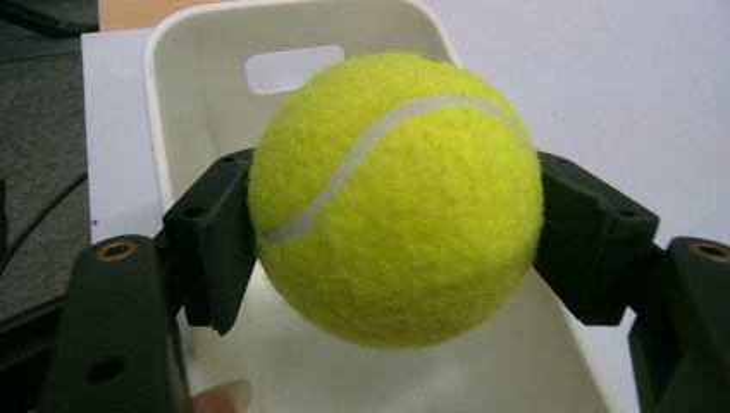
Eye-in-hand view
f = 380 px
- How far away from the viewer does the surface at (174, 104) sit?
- 125 mm.
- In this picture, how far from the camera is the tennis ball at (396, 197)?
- That's 65 mm.
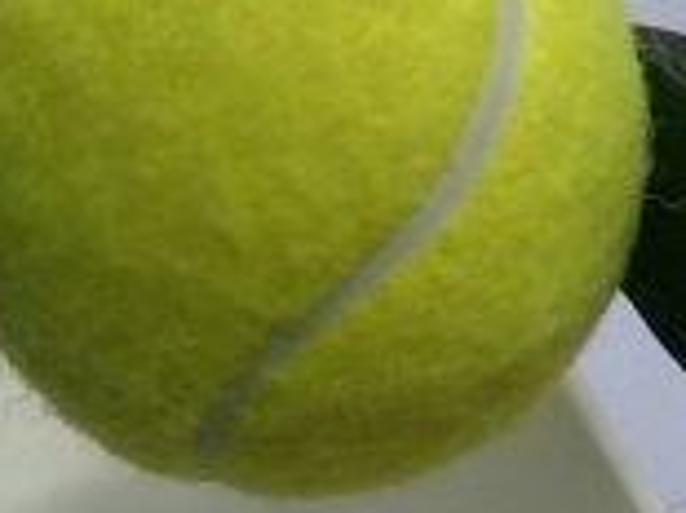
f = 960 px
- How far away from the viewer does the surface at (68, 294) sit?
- 82 mm.
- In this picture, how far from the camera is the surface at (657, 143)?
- That's 100 mm.
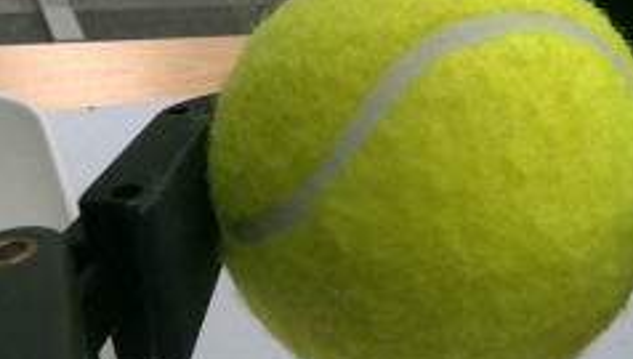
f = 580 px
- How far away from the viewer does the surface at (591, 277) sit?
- 70 mm.
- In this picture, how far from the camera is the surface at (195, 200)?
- That's 91 mm.
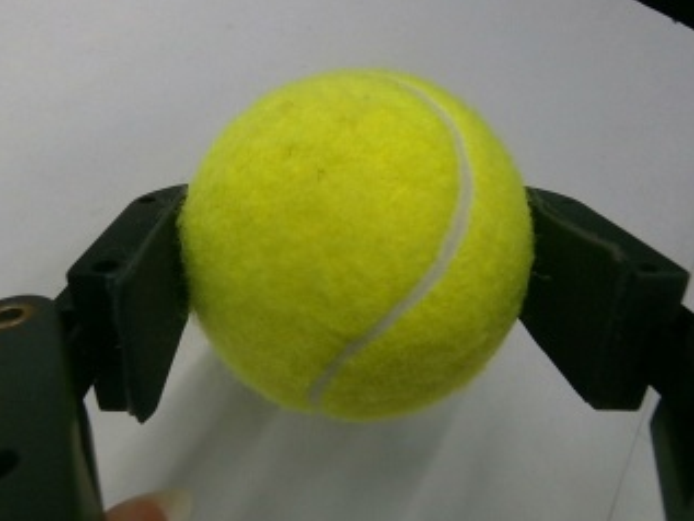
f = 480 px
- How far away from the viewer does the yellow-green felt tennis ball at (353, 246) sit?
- 75 mm.
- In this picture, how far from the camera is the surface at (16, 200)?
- That's 143 mm.
